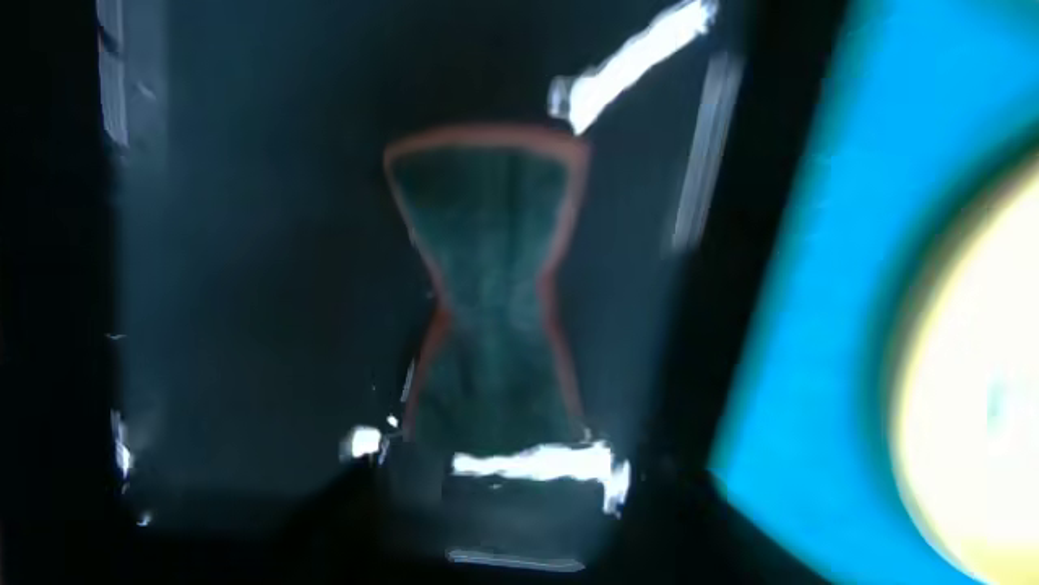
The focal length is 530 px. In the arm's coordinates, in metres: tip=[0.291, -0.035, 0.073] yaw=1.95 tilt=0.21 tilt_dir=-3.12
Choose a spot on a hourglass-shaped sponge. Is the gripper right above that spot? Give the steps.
Hourglass-shaped sponge: at (489, 277)
Spot straight below the gripper: (502, 347)
Gap right in the image ≈ -0.003 m
Gap up in the image ≈ 0.022 m
Image right, in the arm's axes = (cos(yaw), sin(yaw)) = (cos(1.95), sin(1.95)) = (-0.370, 0.929)
Image up, in the arm's axes = (-sin(yaw), cos(yaw)) = (-0.929, -0.370)
Move = gap right · image right + gap up · image up = -0.003 · (-0.370, 0.929) + 0.022 · (-0.929, -0.370) = (-0.019, -0.011) m
Target = tip + move = (0.291, -0.035) + (-0.019, -0.011) = (0.272, -0.046) m
Distance to move = √((-0.019)² + (-0.011)²) = 0.022 m
Lined up (within 0.02 m)? 0.022 ≥ 0.02, so no
